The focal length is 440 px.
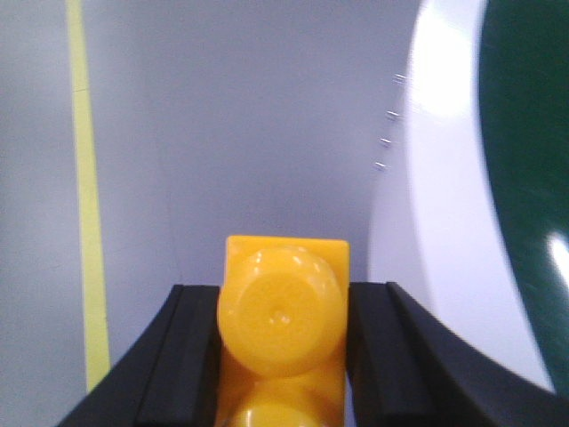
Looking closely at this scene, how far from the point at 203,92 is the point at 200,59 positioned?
18.2cm

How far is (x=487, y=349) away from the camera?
30.7 centimetres

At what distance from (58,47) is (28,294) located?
1.007 m

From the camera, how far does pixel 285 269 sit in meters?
0.105

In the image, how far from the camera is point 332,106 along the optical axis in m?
1.554

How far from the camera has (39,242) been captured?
1.241 metres

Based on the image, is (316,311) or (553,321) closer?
(316,311)

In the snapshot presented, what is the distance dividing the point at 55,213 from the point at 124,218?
202mm

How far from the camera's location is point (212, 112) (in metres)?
1.527

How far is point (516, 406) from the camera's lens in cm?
6.9

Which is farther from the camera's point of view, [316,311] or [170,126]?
[170,126]

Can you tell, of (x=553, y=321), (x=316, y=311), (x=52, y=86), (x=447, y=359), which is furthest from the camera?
(x=52, y=86)

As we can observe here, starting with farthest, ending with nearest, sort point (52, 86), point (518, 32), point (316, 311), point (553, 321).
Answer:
point (52, 86) → point (518, 32) → point (553, 321) → point (316, 311)

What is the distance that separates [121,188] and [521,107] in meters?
1.154

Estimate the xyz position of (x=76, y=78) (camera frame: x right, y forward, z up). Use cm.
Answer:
(-75.2, 160.7, 44.0)

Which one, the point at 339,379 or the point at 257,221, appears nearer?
the point at 339,379

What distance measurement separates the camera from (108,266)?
1.203 m

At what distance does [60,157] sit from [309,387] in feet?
4.899

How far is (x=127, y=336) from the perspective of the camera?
3.614ft

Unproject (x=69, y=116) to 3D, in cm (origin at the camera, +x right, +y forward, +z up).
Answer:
(-72.8, 150.5, 28.5)

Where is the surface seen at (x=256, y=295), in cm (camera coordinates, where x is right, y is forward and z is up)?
(-0.6, 10.2, -2.2)

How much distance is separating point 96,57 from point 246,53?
1.849ft

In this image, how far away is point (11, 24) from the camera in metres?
1.765
